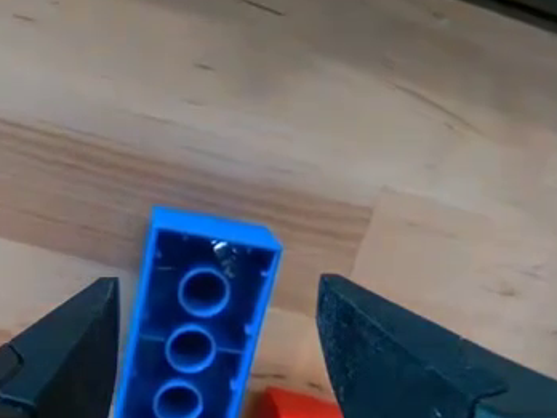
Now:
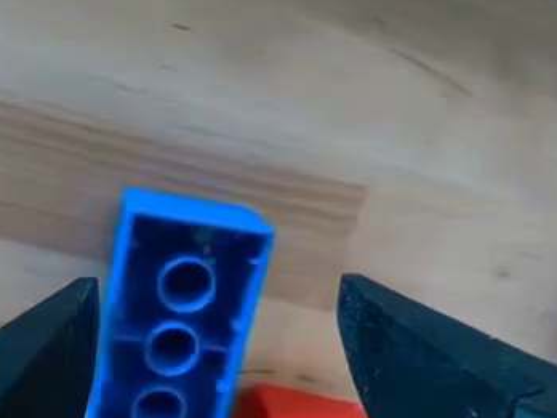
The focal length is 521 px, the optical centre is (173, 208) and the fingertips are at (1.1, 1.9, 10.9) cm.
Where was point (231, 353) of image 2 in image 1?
[243, 355]
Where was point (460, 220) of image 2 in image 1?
[464, 241]
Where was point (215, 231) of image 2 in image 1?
[229, 245]
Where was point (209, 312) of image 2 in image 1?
[224, 317]
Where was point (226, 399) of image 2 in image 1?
[238, 397]
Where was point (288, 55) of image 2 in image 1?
[300, 91]
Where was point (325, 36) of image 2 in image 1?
[334, 74]
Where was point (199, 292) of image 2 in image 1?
[215, 299]
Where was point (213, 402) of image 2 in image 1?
[227, 399]
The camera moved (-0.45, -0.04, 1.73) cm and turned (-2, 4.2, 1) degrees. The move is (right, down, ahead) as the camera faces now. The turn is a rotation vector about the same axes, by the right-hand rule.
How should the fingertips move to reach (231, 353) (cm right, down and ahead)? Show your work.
Same point in image 1: (243, 355)
Lens distortion: small
Without the rotation = (243, 355) rotated by (2, -4.2, -1) degrees = (206, 334)
Disparity in x = 206 − 231 = -25 px
Pixels from centre = 206 − 173 = 33 px
Depth = (focal length × move right − pixels from centre × move ahead) ÷ disparity = (521 × (-0.45) − 33 × 1.73) ÷ (-25) = (-234.45 − 57.09) ÷ (-25) = -291.54 ÷ (-25) = 11.7 cm
Right of the camera = (x − centre x) × depth ÷ focal length = (231 − 173) × 11.7 ÷ 521 = 1.3 cm
Down from the camera = (y − centre y) × depth ÷ focal length = (353 − 208) × 11.7 ÷ 521 = 3.3 cm
Offset = (right, down, depth) − fingertips = (1.3, 3.3, 11.7) − (1.1, 1.9, 10.9) = (0.2, 1.4, 0.8) cm
If I closed now, would that point be between the fingertips? maybe
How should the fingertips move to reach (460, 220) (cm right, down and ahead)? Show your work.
Same point in image 1: (464, 241)
Lens distortion: small
Without the rotation = (464, 241) rotated by (2, -4.2, -1) degrees = (416, 217)
Disparity in x = 416 − 460 = -44 px
Pixels from centre = 416 − 173 = 243 px
Depth = (focal length × move right − pixels from centre × move ahead) ÷ disparity = (521 × (-0.45) − 243 × 1.73) ÷ (-44) = (-234.45 − 420.39) ÷ (-44) = -654.84 ÷ (-44) = 14.9 cm
Right of the camera = (x − centre x) × depth ÷ focal length = (460 − 173) × 14.9 ÷ 521 = 8.2 cm
Down from the camera = (y − centre y) × depth ÷ focal length = (220 − 208) × 14.9 ÷ 521 = 0.3 cm
Offset = (right, down, depth) − fingertips = (8.2, 0.3, 14.9) − (1.1, 1.9, 10.9) = (7.1, -1.6, 4.0) cm
If I closed now, would that point be between the fingertips? no
